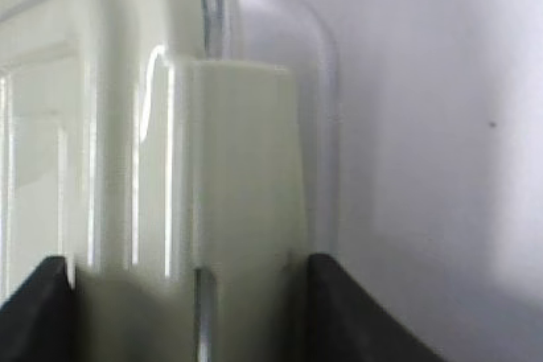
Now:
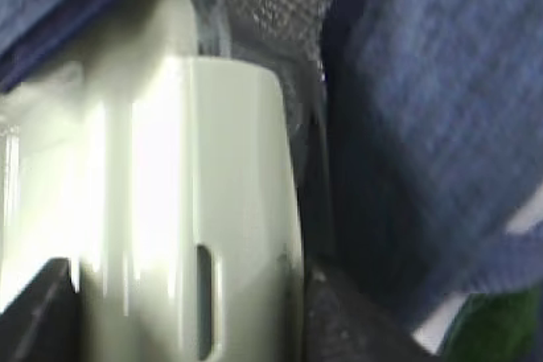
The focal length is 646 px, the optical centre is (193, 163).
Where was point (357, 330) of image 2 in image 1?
on the gripper
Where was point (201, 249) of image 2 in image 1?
moved
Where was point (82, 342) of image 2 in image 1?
on the gripper
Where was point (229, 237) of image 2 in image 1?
moved
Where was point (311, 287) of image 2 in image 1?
on the gripper
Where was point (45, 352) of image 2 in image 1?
on the gripper
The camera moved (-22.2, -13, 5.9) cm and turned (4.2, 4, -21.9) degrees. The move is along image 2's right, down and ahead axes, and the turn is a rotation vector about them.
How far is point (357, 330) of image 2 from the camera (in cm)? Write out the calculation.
Match in image 1: it moves with the camera, so can't triangulate
Depth ≈ 9.0 cm
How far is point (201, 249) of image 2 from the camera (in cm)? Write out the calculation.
Match in image 1: it moved, so can't triangulate
Depth ≈ 9.8 cm
